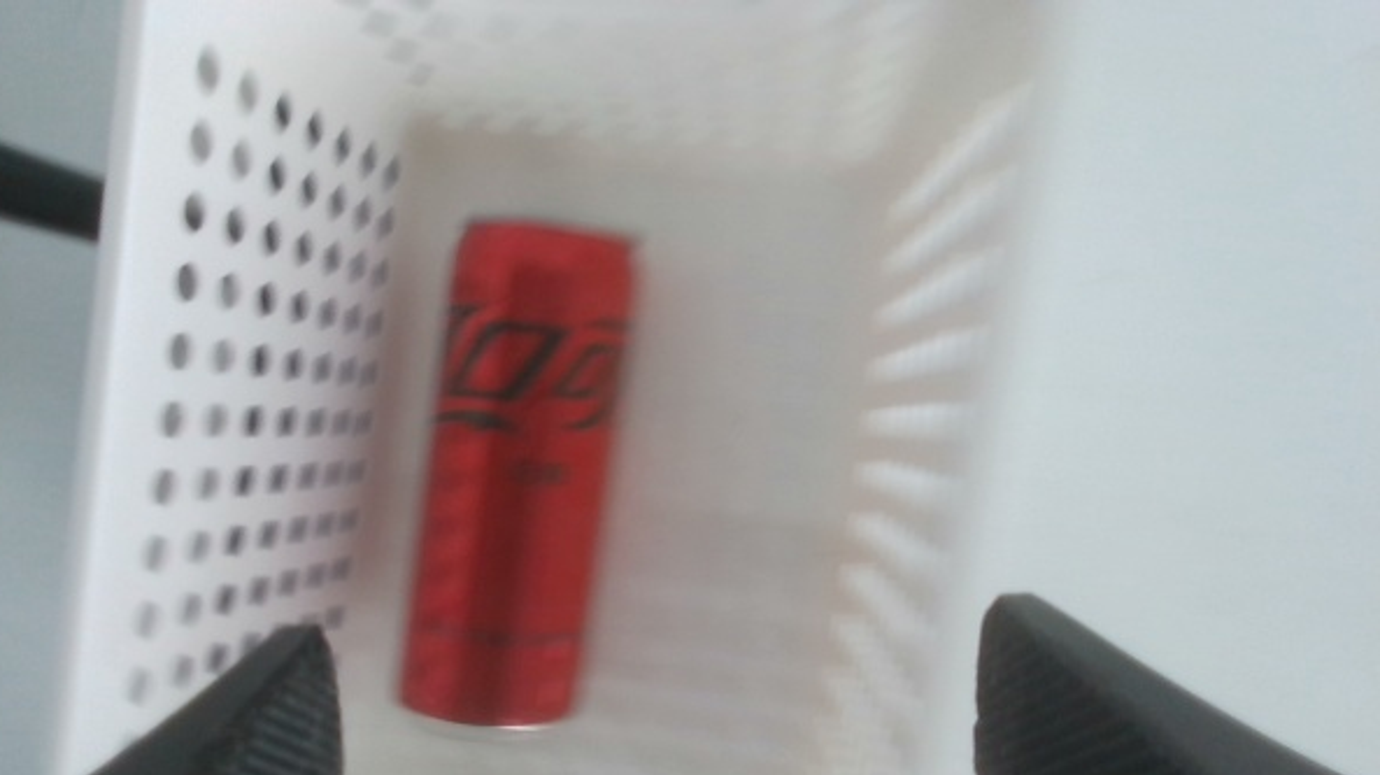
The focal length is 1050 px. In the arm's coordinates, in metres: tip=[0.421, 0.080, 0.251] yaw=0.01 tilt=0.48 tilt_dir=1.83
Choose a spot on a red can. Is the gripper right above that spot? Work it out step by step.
Red can: pixel (545, 278)
Where the gripper would land: (744, 572)
Gap right in the image ≈ -0.041 m
Gap up in the image ≈ 0.075 m
Image right, in the arm's axes = (cos(yaw), sin(yaw)) = (cos(0.01), sin(0.01)) = (1.000, 0.010)
Image up, in the arm's axes = (-sin(yaw), cos(yaw)) = (-0.010, 1.000)
Move = gap right × image right + gap up × image up = -0.041 × (1.000, 0.010) + 0.075 × (-0.010, 1.000) = (-0.042, 0.075) m
Goal = tip + move = (0.421, 0.080) + (-0.042, 0.075) = (0.379, 0.155) m
Length of the move = √((-0.042)² + 0.075²) = 0.086 m
Lined up (within 0.02 m)? 0.086 ≥ 0.02, so no
